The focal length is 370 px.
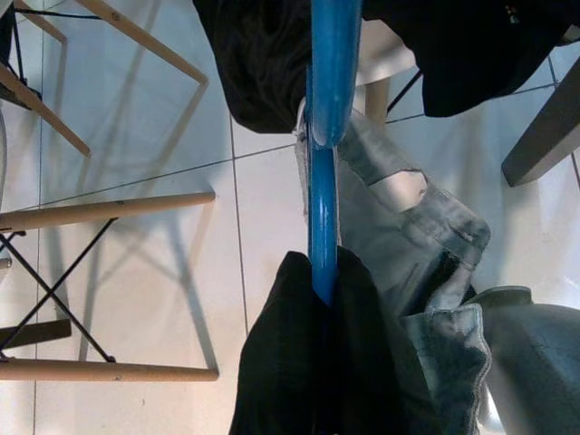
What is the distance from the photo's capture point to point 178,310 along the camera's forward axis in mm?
726

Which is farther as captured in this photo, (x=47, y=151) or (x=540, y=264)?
(x=47, y=151)

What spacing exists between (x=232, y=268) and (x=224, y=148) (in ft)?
0.789

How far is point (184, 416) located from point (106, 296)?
0.296m

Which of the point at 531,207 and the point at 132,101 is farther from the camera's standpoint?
the point at 132,101

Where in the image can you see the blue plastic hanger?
(322, 145)

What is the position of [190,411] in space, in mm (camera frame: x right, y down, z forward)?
(-190, 365, 690)

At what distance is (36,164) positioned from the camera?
3.097 feet

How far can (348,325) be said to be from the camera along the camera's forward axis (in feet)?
0.224

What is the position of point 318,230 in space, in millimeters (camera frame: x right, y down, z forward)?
(6, 3, 83)

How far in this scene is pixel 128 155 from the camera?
823 mm

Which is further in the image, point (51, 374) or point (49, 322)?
point (49, 322)

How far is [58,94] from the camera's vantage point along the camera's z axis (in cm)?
92.4

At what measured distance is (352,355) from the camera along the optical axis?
0.063 metres

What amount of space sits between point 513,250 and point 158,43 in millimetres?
709

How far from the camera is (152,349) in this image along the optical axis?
736 millimetres

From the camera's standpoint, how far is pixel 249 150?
2.366ft
